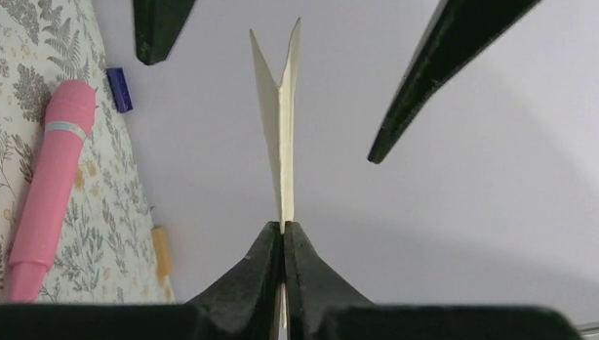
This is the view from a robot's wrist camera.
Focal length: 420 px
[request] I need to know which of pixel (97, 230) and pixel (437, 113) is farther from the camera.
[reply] pixel (437, 113)
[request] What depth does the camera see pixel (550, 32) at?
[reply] around 624 millimeters
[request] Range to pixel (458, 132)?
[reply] around 657 millimeters
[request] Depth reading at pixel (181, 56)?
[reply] around 607 millimeters
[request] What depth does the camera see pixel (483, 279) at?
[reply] around 729 millimeters
